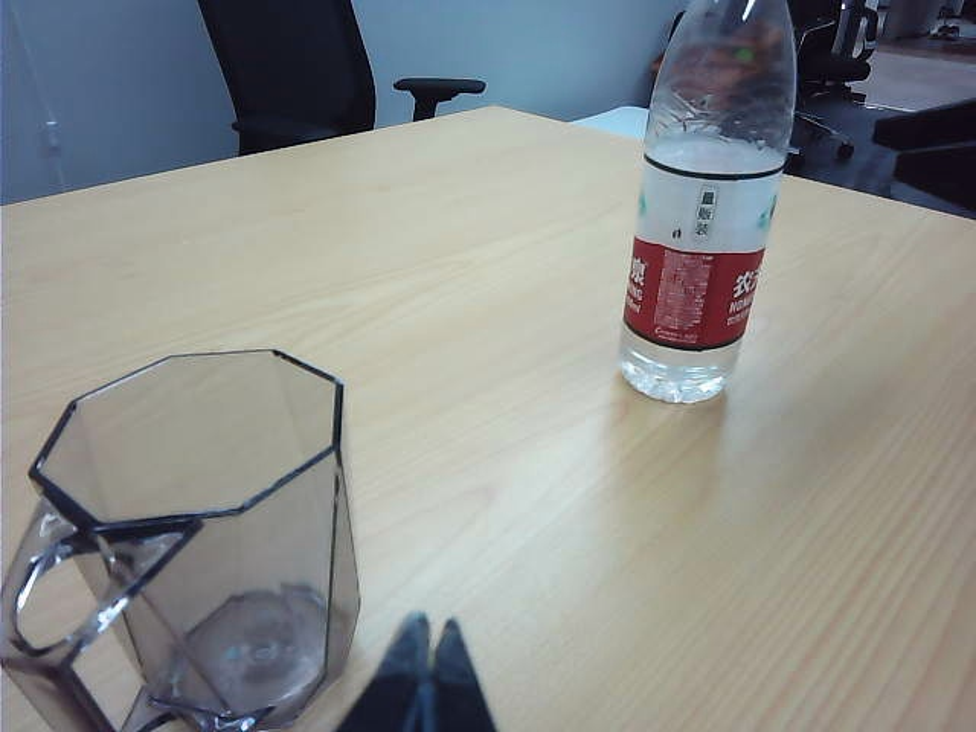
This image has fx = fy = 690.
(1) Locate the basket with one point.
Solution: No basket in view, so I can't say.
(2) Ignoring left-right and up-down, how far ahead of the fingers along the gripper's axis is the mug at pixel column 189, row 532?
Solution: 2 inches
